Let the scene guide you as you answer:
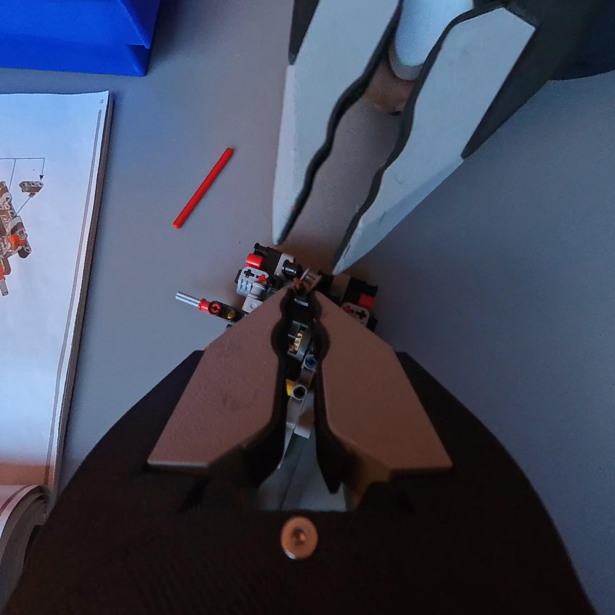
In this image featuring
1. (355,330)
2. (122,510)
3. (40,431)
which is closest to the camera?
(122,510)

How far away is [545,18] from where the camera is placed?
10.5 cm

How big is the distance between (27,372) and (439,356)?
242 mm

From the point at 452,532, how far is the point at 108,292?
8.30 inches

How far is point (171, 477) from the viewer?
61 millimetres

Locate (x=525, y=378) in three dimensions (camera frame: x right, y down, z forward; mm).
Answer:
(124, 41, 176)

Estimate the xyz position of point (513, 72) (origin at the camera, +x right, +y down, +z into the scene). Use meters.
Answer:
(0.069, -0.078, 0.109)

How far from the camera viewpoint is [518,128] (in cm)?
20.9

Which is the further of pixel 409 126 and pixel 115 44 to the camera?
pixel 115 44

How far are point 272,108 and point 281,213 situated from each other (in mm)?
128

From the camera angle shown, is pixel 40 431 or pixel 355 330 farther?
pixel 40 431

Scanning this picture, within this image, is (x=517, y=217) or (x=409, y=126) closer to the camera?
(x=409, y=126)

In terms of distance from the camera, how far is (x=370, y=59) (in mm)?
111

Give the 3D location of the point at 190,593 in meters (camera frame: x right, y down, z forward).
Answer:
(-0.017, 0.041, 0.042)

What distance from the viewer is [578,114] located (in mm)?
210

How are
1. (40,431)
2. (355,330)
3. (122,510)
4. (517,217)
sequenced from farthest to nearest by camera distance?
1. (517,217)
2. (40,431)
3. (355,330)
4. (122,510)

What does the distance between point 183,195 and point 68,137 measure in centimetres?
9.1

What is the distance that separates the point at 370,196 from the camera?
13.1 centimetres

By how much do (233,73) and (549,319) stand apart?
261 millimetres

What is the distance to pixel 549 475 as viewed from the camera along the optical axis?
0.16 metres

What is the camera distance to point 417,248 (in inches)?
7.63

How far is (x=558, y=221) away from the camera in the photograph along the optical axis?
19.5 centimetres

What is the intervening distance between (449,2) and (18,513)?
0.29 metres
